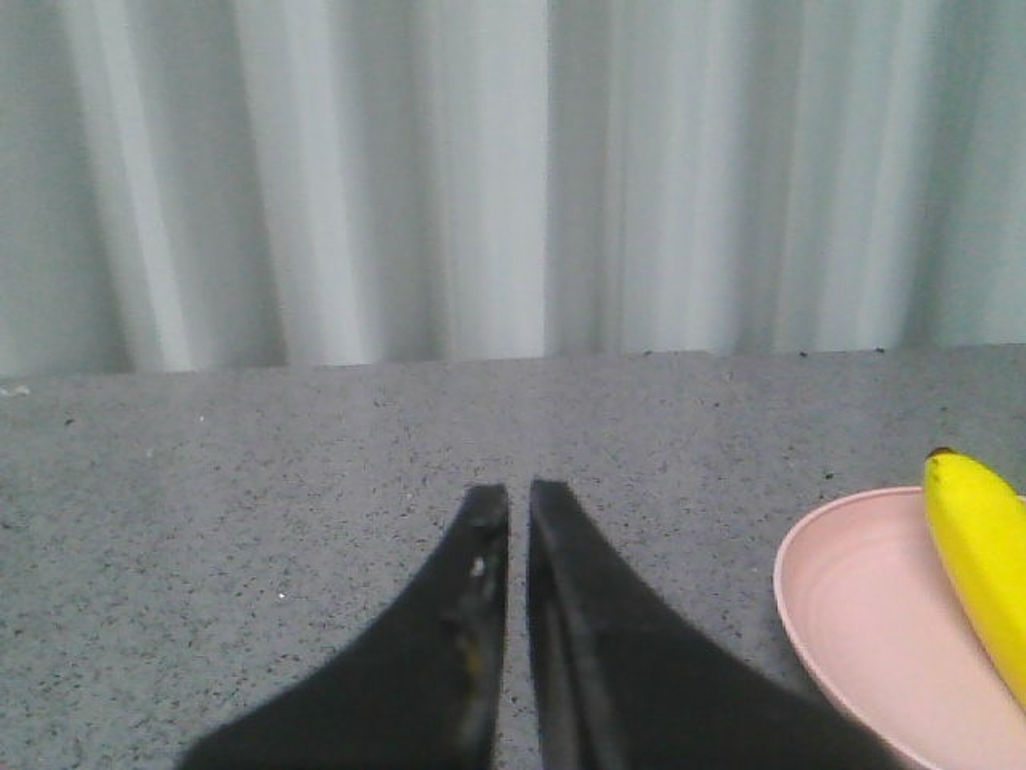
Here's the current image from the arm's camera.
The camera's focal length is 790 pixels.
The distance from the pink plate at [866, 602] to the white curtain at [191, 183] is 54.5 cm.
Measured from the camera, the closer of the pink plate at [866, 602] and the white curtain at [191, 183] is the pink plate.
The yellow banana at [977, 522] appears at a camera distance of 34.1 cm.
